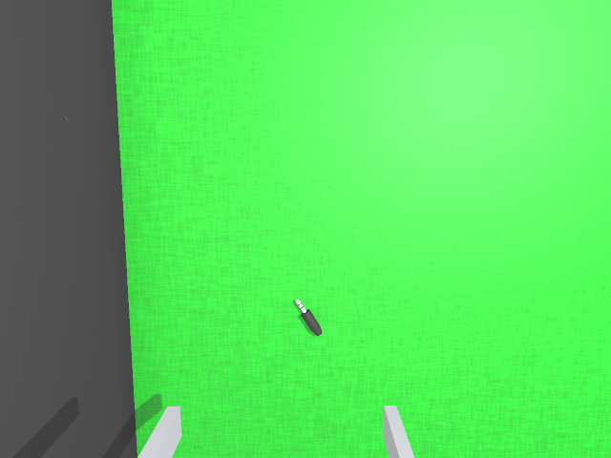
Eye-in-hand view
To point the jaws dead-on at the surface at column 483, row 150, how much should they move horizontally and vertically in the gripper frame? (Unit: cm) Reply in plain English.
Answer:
It needs 16.0 cm right and 9.4 cm up.
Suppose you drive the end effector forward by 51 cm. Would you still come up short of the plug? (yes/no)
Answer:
No
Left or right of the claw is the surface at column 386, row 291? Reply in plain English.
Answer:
Right, no doubt.
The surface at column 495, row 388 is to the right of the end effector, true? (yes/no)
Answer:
Yes
